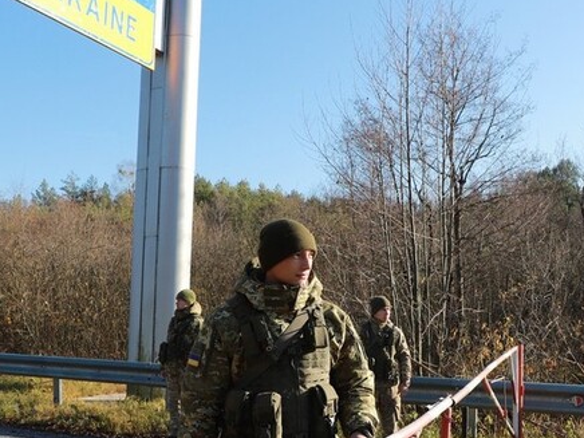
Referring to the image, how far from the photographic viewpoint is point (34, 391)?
35.5 ft

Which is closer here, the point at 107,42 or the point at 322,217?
the point at 107,42

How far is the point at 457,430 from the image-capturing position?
7434mm

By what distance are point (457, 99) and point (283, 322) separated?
9513 millimetres

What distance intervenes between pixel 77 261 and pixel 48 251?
79 cm

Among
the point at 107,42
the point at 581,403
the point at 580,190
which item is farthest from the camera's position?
the point at 580,190

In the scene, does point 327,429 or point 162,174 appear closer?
point 327,429

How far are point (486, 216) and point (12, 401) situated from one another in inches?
314

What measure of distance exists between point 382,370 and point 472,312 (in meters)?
7.25

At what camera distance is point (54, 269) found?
19172mm

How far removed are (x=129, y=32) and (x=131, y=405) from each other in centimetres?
478

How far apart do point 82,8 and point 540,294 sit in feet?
37.9

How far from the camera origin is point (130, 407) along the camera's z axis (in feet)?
29.5

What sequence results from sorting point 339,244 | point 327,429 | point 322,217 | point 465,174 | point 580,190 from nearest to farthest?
point 327,429
point 465,174
point 339,244
point 322,217
point 580,190

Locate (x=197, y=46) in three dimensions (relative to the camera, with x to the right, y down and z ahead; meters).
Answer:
(-1.35, -2.47, 10.48)

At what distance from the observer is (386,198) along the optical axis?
39.6 feet

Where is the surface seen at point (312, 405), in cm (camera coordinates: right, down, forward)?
(8, 69, 275)

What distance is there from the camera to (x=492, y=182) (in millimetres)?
12346

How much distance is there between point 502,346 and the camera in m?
11.5

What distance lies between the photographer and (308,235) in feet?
9.49

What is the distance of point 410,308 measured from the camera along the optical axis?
12.1 meters

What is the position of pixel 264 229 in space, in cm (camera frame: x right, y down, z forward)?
(-11, 4, 294)

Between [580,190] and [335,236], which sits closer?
[335,236]
